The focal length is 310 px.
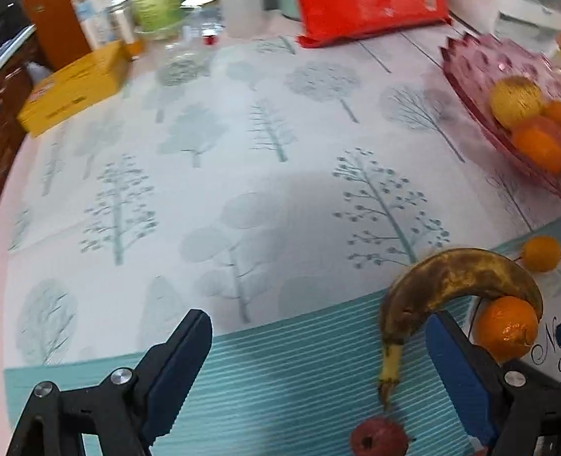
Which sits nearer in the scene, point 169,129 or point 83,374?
point 83,374

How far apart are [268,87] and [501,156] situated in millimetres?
267

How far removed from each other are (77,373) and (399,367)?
0.248m

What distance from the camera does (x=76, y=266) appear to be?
9.31 inches

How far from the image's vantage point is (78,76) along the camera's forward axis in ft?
1.086

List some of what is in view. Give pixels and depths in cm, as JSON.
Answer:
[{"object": "strawberry", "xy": [379, 443], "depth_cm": 13.0}, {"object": "banana", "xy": [457, 279], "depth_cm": 17.2}, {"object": "yellow box", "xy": [72, 94], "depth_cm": 33.8}]

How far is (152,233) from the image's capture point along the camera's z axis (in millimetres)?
243

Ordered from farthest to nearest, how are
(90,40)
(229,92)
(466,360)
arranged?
(90,40) → (229,92) → (466,360)

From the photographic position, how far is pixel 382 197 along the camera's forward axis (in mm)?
239

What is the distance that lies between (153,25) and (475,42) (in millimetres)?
440

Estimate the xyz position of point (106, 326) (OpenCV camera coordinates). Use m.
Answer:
(-0.140, 0.076, 0.208)

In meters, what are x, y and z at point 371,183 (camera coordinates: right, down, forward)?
(0.075, -0.038, 0.247)

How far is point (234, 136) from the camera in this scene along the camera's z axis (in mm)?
288

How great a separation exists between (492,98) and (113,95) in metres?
0.486

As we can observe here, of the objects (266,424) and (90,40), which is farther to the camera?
(90,40)

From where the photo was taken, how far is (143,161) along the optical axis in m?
0.287

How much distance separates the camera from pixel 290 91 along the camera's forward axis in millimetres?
316

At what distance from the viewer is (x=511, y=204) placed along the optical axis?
0.731 feet
